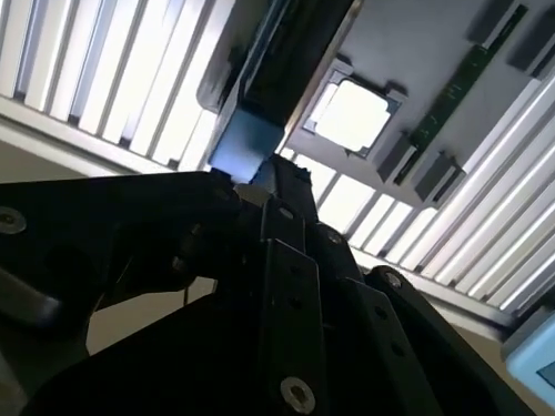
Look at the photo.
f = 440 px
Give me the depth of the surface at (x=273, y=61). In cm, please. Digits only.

15.3

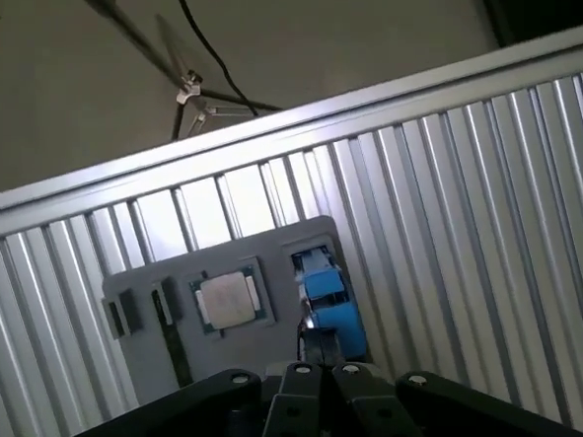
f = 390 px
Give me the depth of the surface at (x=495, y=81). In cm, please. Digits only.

33.8

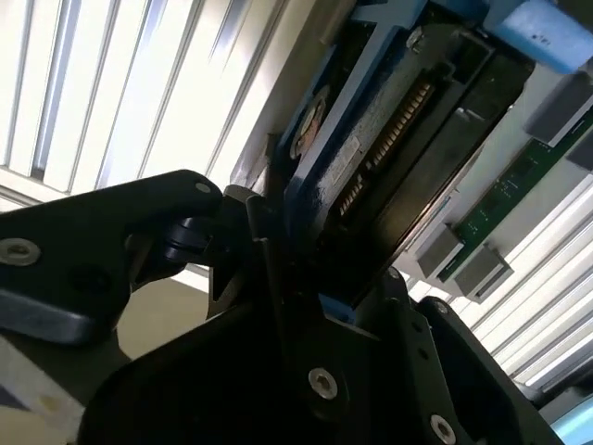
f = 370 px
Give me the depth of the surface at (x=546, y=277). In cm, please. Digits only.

28.7

